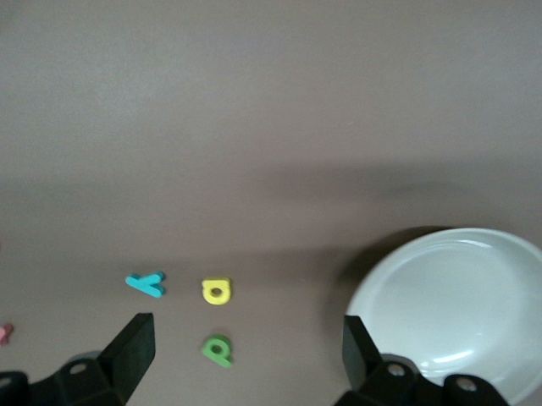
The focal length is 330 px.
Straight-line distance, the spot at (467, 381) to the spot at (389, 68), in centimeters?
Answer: 23.8 centimeters
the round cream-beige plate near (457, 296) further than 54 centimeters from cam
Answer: no
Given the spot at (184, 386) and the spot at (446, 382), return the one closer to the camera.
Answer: the spot at (446, 382)
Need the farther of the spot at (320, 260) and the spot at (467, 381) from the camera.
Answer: the spot at (320, 260)
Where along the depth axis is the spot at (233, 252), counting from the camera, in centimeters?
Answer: 30.3 centimeters
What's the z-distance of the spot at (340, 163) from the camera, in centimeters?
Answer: 28.3 centimeters
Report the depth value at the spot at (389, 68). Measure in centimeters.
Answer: 26.6 centimeters
